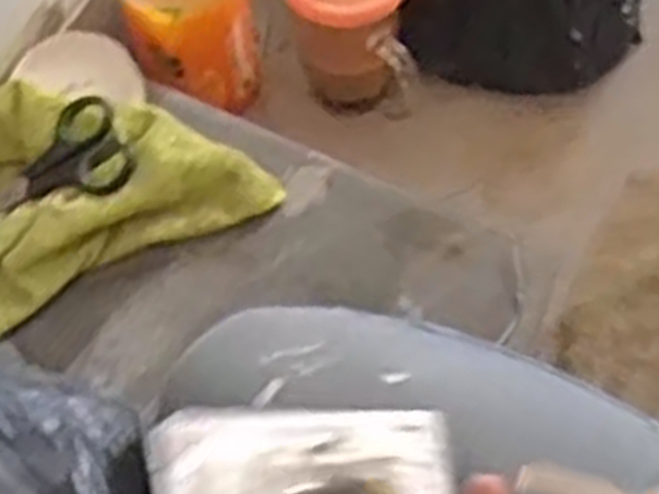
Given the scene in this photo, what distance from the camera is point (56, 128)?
29.31 inches

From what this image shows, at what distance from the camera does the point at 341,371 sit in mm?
538

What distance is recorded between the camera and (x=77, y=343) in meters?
0.717

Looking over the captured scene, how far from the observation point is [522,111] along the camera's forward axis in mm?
901

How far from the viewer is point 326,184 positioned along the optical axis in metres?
0.746

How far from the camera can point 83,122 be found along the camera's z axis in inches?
28.95

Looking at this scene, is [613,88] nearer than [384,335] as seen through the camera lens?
No

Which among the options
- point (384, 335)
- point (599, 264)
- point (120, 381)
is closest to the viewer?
point (384, 335)

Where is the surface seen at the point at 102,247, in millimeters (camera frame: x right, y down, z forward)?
(-135, 0, 727)

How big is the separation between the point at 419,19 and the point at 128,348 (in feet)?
1.138

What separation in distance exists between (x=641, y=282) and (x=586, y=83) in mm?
169

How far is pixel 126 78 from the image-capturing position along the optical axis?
775mm

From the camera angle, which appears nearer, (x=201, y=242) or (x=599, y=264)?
(x=201, y=242)

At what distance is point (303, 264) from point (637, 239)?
0.246 meters

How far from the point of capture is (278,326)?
574 millimetres

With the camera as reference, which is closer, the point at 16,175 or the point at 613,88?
the point at 16,175

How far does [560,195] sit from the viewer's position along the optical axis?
0.909 metres

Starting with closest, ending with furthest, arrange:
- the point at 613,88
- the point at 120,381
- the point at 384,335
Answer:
the point at 384,335 < the point at 120,381 < the point at 613,88

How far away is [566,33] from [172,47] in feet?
0.937

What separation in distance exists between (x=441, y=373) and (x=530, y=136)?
16.08 inches

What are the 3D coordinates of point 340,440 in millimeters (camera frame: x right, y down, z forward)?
(3, 57, 358)

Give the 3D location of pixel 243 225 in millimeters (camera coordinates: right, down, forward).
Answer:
(-52, -13, 741)

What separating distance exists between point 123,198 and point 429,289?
189mm
